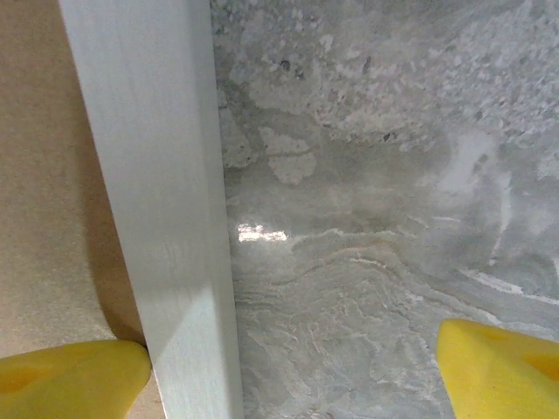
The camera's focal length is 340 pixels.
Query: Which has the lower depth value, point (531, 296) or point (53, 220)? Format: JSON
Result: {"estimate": "point (53, 220)"}
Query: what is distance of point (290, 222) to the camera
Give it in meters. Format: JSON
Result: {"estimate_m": 0.095}
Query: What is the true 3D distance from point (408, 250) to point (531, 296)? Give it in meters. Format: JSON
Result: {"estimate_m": 0.049}
